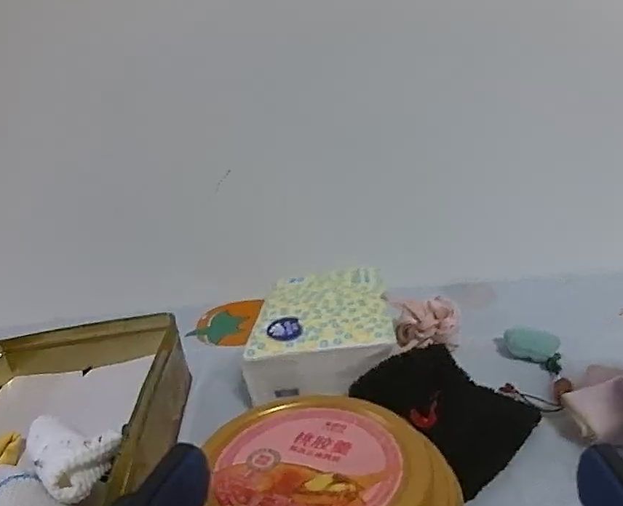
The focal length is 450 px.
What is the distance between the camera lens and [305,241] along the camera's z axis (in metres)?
0.444

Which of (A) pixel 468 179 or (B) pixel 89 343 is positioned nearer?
(B) pixel 89 343

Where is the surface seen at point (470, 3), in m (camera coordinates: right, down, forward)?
(0.135, -0.241, 0.355)

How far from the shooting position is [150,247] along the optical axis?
0.453 metres

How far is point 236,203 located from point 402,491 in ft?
1.117

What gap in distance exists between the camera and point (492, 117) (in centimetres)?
39.1

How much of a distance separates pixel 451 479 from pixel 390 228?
0.312m

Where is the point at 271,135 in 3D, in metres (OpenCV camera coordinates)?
(-0.040, -0.110, 0.411)

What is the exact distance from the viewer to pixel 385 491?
0.456ft

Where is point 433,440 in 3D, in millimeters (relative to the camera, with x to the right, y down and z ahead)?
(60, 94, 204)

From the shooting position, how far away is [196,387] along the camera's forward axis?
12.43 inches

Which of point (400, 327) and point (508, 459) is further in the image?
point (400, 327)

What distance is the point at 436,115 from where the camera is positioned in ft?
1.297

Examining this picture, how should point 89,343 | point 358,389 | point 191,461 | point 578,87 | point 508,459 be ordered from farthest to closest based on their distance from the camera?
point 578,87, point 89,343, point 358,389, point 508,459, point 191,461

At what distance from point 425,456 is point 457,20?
37.4cm

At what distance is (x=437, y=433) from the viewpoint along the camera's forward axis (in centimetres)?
21.0

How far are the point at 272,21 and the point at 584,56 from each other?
304 millimetres

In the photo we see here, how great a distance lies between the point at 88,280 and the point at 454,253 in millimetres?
405

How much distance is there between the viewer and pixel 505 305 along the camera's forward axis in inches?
15.27

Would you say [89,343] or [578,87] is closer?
[89,343]

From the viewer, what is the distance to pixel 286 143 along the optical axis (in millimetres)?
413

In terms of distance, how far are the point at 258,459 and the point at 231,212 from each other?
0.995ft

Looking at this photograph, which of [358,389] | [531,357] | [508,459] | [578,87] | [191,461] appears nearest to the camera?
[191,461]
